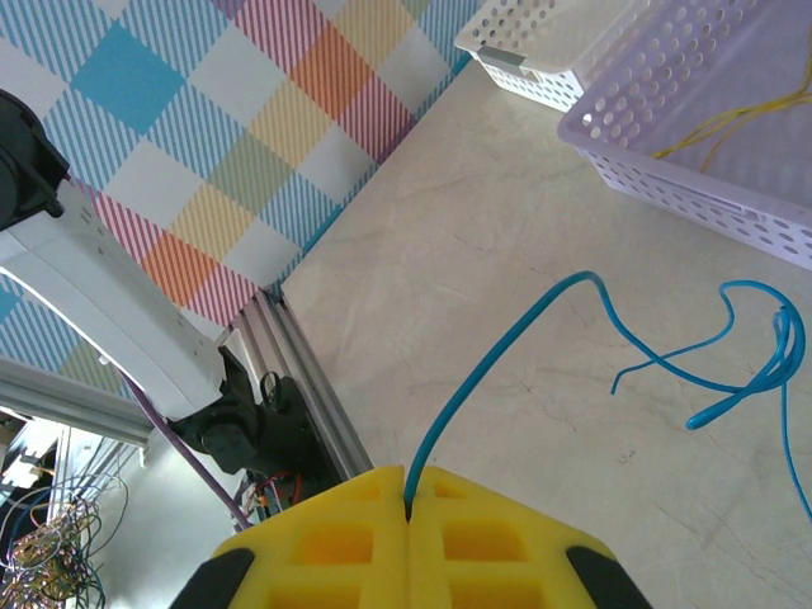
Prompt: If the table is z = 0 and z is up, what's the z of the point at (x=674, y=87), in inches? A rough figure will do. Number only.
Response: 1

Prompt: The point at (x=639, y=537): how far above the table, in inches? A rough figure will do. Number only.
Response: 0

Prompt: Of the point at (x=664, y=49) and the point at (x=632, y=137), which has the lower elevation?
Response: point at (x=632, y=137)

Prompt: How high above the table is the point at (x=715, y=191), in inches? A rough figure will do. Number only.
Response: 3

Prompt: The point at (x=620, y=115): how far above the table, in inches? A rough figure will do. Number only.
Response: 2

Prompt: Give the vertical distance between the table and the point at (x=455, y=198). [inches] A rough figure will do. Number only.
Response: 0

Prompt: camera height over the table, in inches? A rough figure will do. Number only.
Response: 13

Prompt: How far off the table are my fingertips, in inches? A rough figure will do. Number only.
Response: 10

